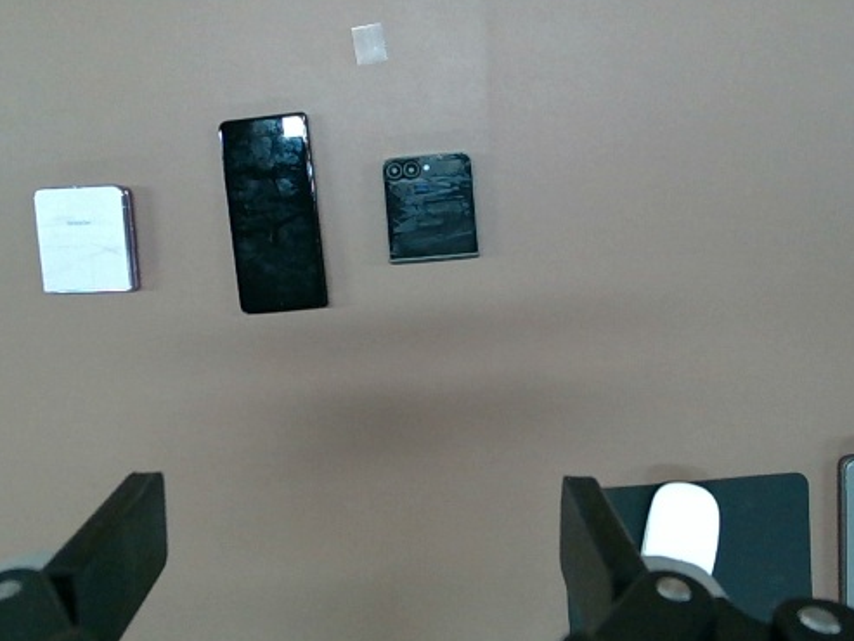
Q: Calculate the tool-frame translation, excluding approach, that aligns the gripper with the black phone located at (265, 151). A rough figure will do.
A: left 10 centimetres, up 10 centimetres
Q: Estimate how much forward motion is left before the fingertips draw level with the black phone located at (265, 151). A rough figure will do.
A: 38 centimetres
